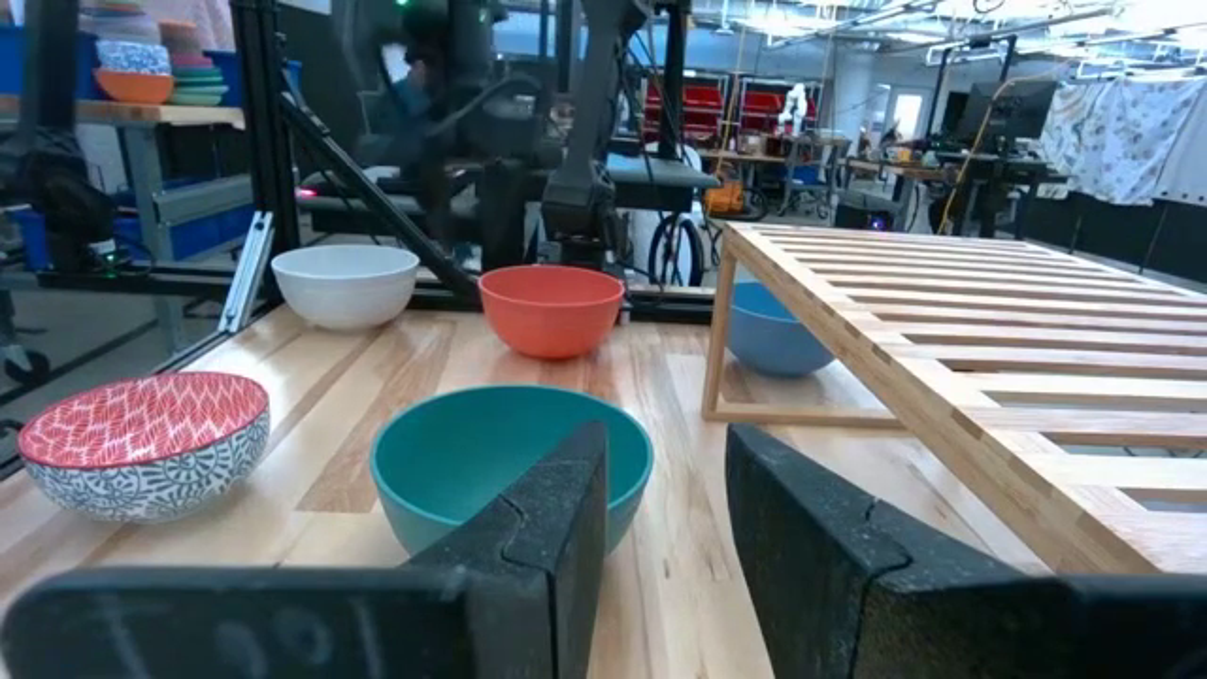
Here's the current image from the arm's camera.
width (the white bowl at <346, 283>):
13.2 cm
which farther the plain blue bowl at <466, 440> vs the white bowl at <346, 283>:
the white bowl
straight-line distance the plain blue bowl at <466, 440> to the white bowl at <346, 283>:
32.2 cm
